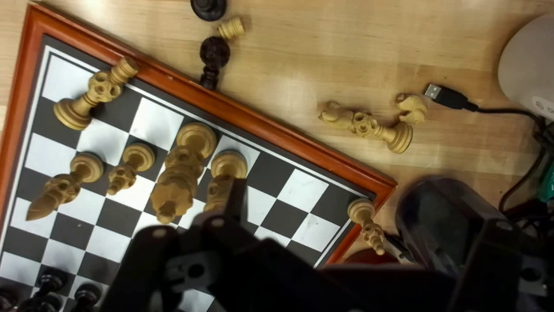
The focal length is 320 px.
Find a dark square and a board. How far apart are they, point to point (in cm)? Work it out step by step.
Dark square: at (285, 217), depth ≈ 34.0 cm
Board: at (304, 179), depth ≈ 32.2 cm
Offset in the image plane ≈ 4.6 cm
Depth offset = 34.0 − 32.2 = 1.8 cm
Distance = √(offset in the image plane² + depth offset²) = √(4.6² + 1.8²) = 4.9 cm
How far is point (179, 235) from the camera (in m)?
0.110
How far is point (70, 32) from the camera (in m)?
0.263
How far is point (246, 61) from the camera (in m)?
0.291
